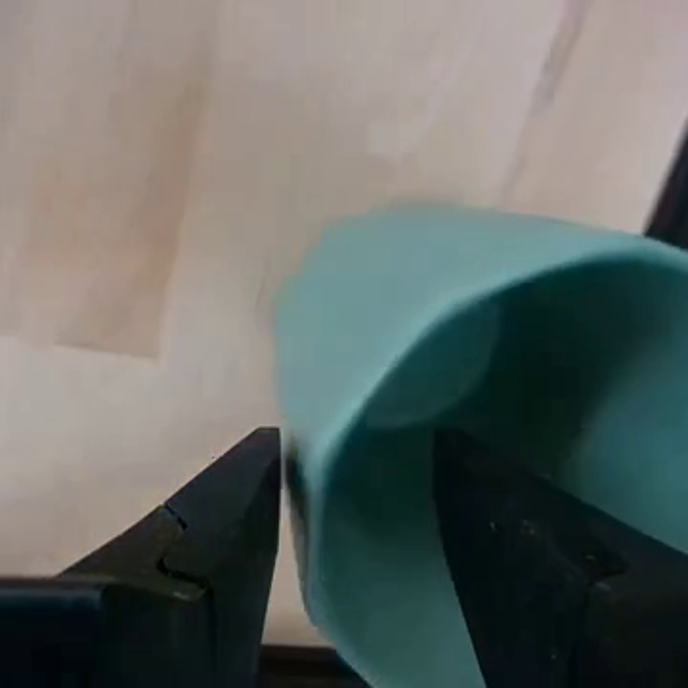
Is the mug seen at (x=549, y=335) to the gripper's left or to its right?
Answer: right
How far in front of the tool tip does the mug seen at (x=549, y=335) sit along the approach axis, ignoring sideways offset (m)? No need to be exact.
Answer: 0.04
